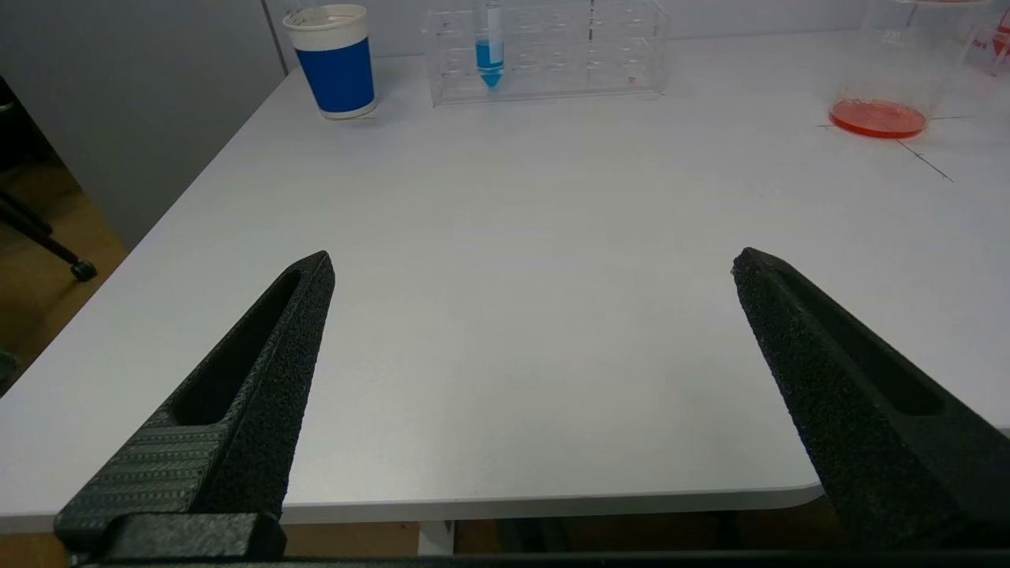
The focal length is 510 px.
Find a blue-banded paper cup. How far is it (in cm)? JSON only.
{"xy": [327, 28], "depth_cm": 45.5}
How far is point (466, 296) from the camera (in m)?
0.306
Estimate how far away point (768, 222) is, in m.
0.338
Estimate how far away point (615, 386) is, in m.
0.249
